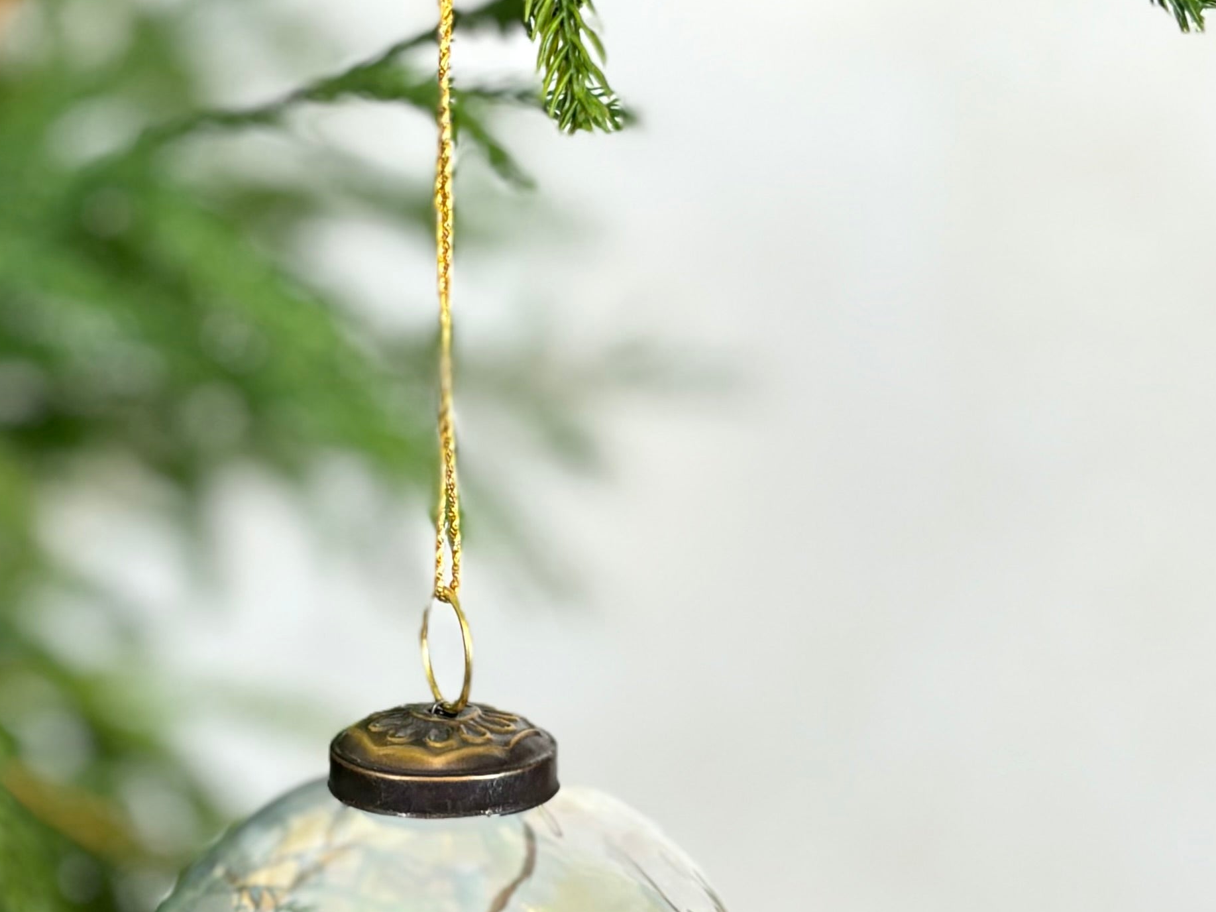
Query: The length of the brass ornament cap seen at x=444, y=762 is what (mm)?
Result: 26 mm
